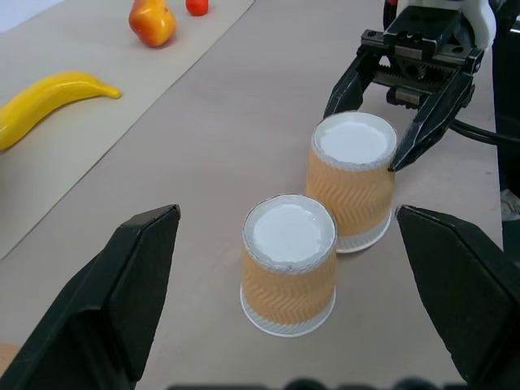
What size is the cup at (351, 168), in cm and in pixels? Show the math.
Real size: about 10.4 cm
Edges: (343, 251), (357, 112)
Size in pixels = sqrt((357 - 343)^2 + (251 - 112)^2) = 140 px
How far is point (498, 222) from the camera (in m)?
0.262
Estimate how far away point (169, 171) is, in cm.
33.1
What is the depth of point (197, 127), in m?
0.374
